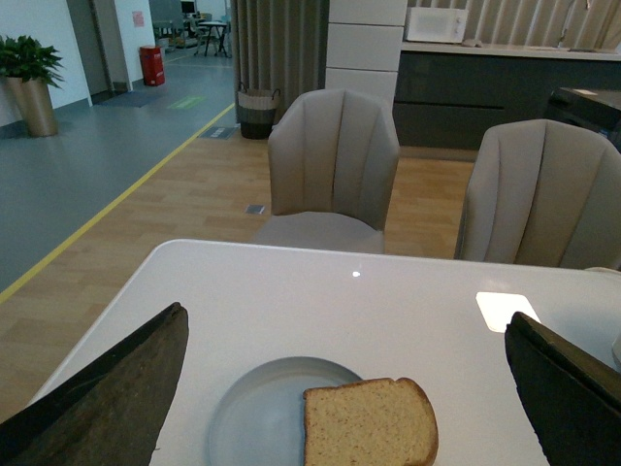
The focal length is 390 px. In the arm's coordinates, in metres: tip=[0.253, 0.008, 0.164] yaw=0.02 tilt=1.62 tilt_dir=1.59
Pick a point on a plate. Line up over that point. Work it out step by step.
Plate: at (257, 422)
Going straight down, the gripper lands: below the image
Offset right in the image ≈ -0.058 m
Offset up in the image ≈ 0.219 m
Image right, in the arm's axes = (cos(yaw), sin(yaw)) = (cos(0.02), sin(0.02)) = (1.000, 0.020)
Image up, in the arm's axes = (-sin(yaw), cos(yaw)) = (-0.020, 1.000)
Move = offset right * image right + offset up * image up = -0.058 * (1.000, 0.020) + 0.219 * (-0.020, 1.000) = (-0.062, 0.218) m
Target = tip + move = (0.253, 0.008) + (-0.062, 0.218) = (0.191, 0.226) m
Length of the move = sqrt((-0.062)^2 + 0.218^2) = 0.227 m
Already lined up (within 0.02 m)? 0.227 >= 0.02, so no
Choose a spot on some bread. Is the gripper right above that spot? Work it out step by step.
Bread: at (378, 421)
Going straight down, the gripper lands: below the image
Offset right in the image ≈ 0.077 m
Offset up in the image ≈ 0.200 m
Image right, in the arm's axes = (cos(yaw), sin(yaw)) = (cos(0.02), sin(0.02)) = (1.000, 0.020)
Image up, in the arm's axes = (-sin(yaw), cos(yaw)) = (-0.020, 1.000)
Move = offset right * image right + offset up * image up = 0.077 * (1.000, 0.020) + 0.200 * (-0.020, 1.000) = (0.073, 0.202) m
Target = tip + move = (0.253, 0.008) + (0.073, 0.202) = (0.326, 0.210) m
Length of the move = sqrt(0.073^2 + 0.202^2) = 0.215 m
Lined up (within 0.02 m)? 0.215 >= 0.02, so no
